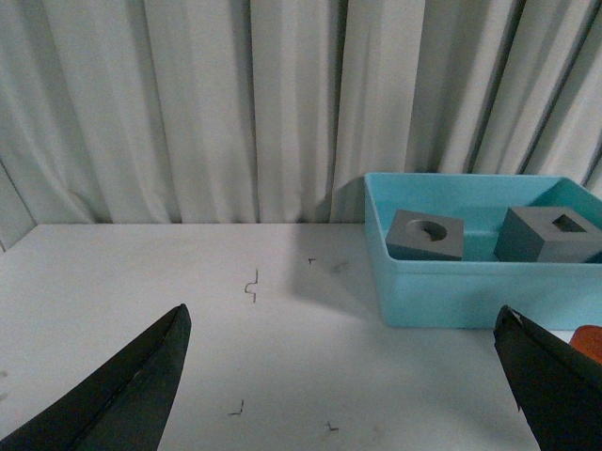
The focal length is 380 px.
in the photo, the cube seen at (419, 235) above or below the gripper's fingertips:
above
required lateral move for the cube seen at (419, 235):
right
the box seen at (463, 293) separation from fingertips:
13.8 inches
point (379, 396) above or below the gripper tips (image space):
below
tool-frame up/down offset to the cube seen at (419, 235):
6.9 inches down
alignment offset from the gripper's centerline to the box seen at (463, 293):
6.6 inches right; 7.6 inches down
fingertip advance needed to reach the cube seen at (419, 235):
13.2 inches
